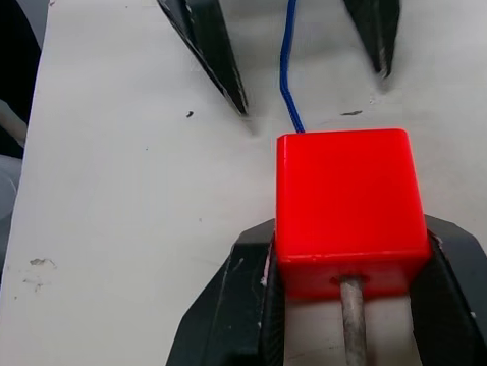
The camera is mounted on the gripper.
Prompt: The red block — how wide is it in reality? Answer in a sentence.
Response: I'd put it at 0.028 m.

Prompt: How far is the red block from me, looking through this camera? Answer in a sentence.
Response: Its depth is about 0.079 m.

